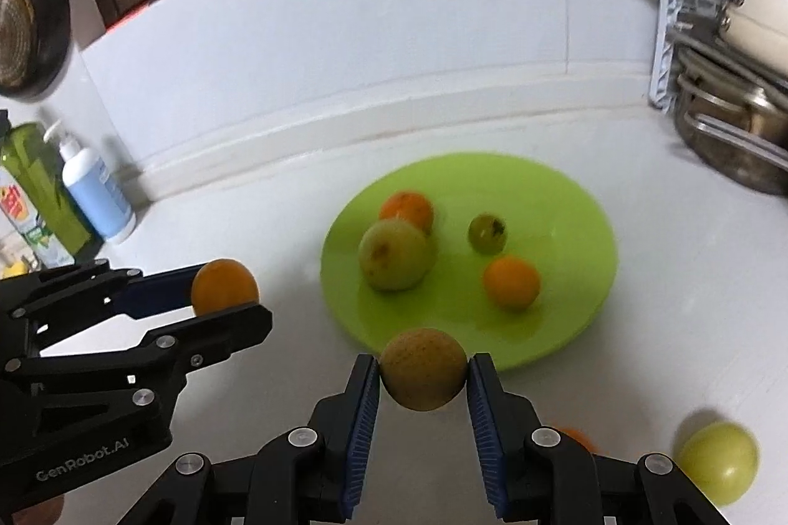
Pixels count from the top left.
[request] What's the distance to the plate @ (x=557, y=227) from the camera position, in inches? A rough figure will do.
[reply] 11
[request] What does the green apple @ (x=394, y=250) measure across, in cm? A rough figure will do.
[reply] 5
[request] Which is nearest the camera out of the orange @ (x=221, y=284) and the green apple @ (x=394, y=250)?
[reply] orange
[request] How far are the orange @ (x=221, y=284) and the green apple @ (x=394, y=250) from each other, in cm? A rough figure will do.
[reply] 12
